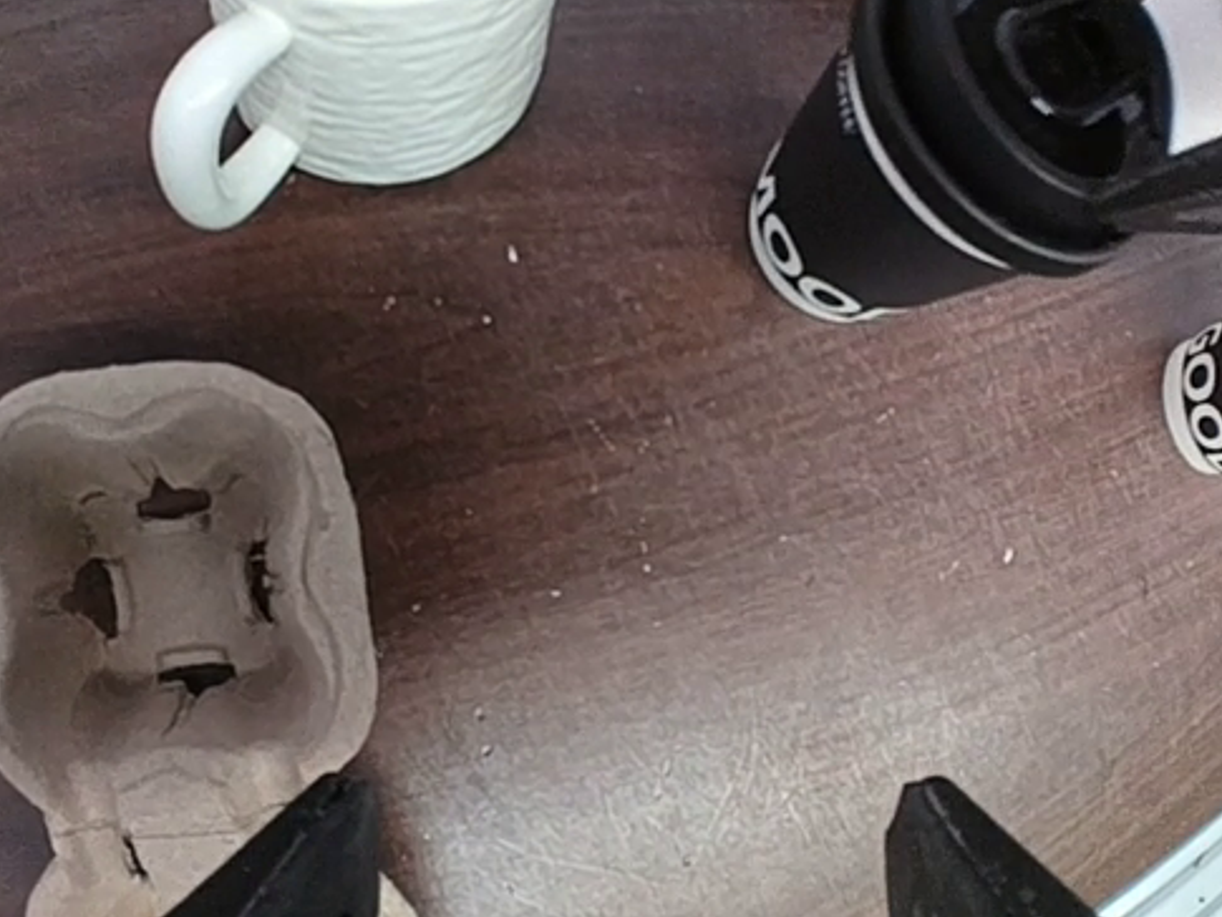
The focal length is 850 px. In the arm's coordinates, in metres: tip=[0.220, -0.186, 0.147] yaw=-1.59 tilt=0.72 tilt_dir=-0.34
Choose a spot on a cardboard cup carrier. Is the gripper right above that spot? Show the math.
Cardboard cup carrier: at (152, 615)
Where the gripper would land: (502, 698)
Gap right in the image: about -0.097 m
Gap up in the image: about 0.017 m
Image right, in the arm's axes = (cos(yaw), sin(yaw)) = (cos(-1.59), sin(-1.59)) = (-0.019, -1.000)
Image up, in the arm's axes = (-sin(yaw), cos(yaw)) = (1.000, -0.019)
Move = gap right * image right + gap up * image up = -0.097 * (-0.019, -1.000) + 0.017 * (1.000, -0.019) = (0.019, 0.097) m
New position = tip + move = (0.220, -0.186) + (0.019, 0.097) = (0.239, -0.089) m
Length of the move = sqrt(0.019^2 + 0.097^2) = 0.099 m
Lined up (within 0.02 m)? 0.099 >= 0.02, so no
